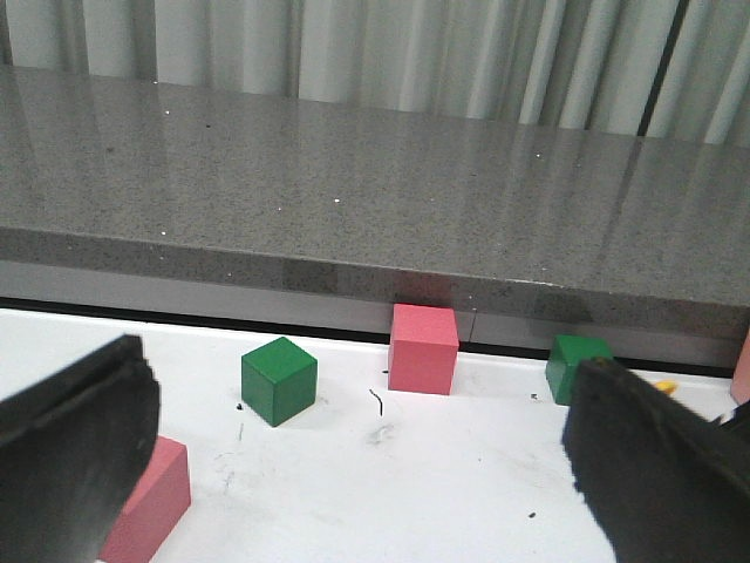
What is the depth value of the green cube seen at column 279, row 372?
0.480 metres
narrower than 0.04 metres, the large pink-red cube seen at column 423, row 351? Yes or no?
No
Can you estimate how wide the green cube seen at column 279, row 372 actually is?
0.073 metres
